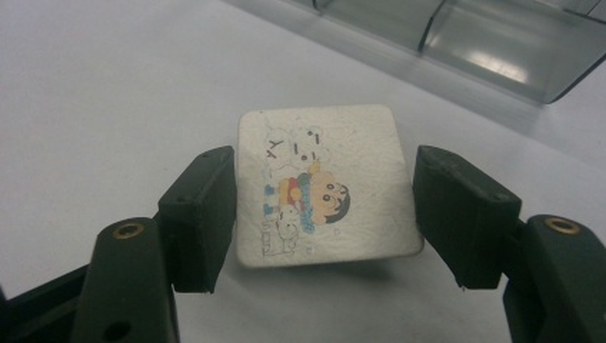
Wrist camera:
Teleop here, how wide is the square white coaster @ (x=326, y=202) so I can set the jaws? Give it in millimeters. Best guess: 51 mm.
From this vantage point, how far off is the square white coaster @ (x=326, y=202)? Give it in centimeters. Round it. I'd estimate 9 cm.
